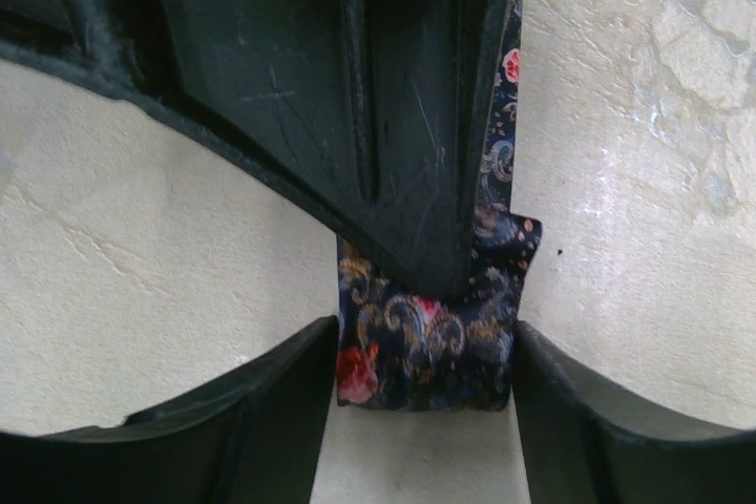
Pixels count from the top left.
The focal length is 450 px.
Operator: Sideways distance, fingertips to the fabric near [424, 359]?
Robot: 2mm right
